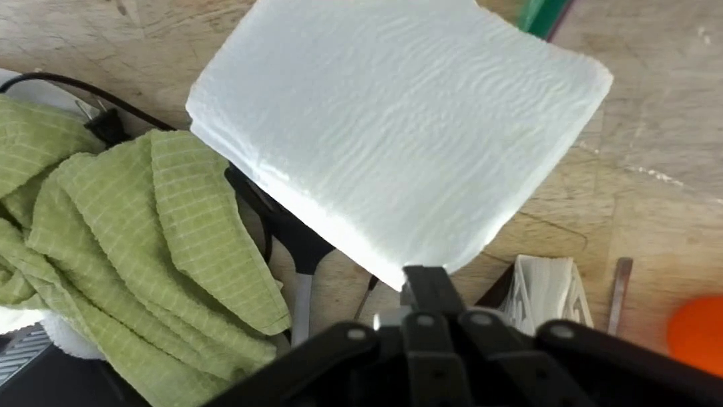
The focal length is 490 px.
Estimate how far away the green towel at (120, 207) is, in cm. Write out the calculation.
Physical span ≈ 15.8 cm
Endpoints: (55, 311), (169, 132)
Apparent span = √((169 - 55)² + (311 - 132)²) = 212 px
Distance = focal length · physical span / apparent span = 490 · 15.8 / 212 = 36.5 cm
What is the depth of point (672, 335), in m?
0.34
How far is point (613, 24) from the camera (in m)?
0.28
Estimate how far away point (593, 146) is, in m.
0.32
